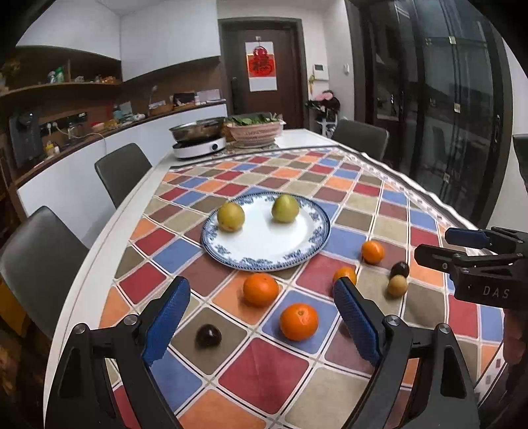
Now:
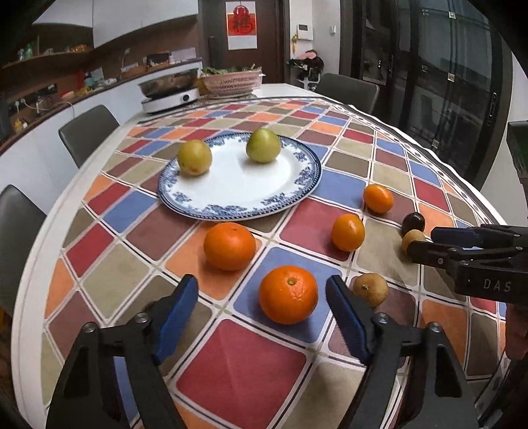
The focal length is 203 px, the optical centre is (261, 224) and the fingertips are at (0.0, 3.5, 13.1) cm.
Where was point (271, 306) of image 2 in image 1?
[287, 328]
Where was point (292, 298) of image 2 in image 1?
[300, 323]
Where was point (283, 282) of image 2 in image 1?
[295, 313]
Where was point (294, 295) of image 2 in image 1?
[302, 321]
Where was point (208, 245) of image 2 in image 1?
[245, 288]
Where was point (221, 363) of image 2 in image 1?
[252, 365]
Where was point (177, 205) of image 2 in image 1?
[219, 256]
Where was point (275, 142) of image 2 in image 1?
[294, 207]
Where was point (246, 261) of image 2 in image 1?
[271, 299]
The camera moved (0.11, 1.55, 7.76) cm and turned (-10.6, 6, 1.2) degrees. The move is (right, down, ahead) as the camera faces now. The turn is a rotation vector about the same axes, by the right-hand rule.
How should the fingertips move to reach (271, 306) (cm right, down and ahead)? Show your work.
In image 1: (287, 328)
Lens distortion: too large to triangulate
Depth ~ 11.6 cm
Right of the camera ~ 0.6 cm
Down from the camera ~ 4.9 cm
From the fingertips = (right, down, depth) - fingertips = (0.6, 4.9, 11.6) - (0.0, 3.5, 13.1) = (0.6, 1.4, -1.5) cm
If I closed now, would that point be between the fingertips? maybe
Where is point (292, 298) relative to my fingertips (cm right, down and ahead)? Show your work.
In image 1: (300, 323)
Lens distortion: too large to triangulate
Depth ~ 11.5 cm
Right of the camera ~ 1.8 cm
Down from the camera ~ 4.5 cm
From the fingertips = (right, down, depth) - fingertips = (1.8, 4.5, 11.5) - (0.0, 3.5, 13.1) = (1.8, 1.0, -1.6) cm
If I closed now, would that point be between the fingertips? yes
